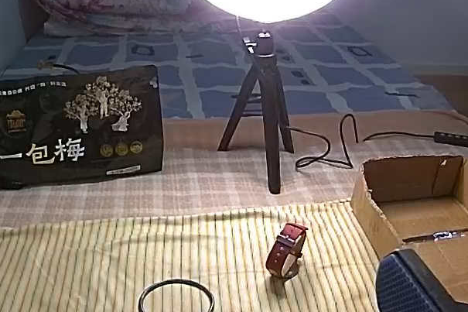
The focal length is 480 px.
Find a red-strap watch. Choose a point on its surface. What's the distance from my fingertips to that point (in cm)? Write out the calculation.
Where the fingertips would meet: at (174, 237), depth ≈ 13.1 cm
Red-strap watch: at (282, 258), depth ≈ 43.7 cm
Ahead = object depth - fingertip depth = 43.7 - 13.1 = 30.6 cm
Right of the fingertips ≈ 10.4 cm
Down from the fingertips ≈ 10.5 cm
Distance = sqrt(ahead^2 + right^2 + down^2) = sqrt(30.6^2 + 10.4^2 + 10.5^2) = 34.0 cm
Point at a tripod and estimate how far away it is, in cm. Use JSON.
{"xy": [265, 73], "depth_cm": 60.7}
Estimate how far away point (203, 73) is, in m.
1.058
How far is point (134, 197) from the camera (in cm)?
59.9
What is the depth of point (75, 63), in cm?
112.9
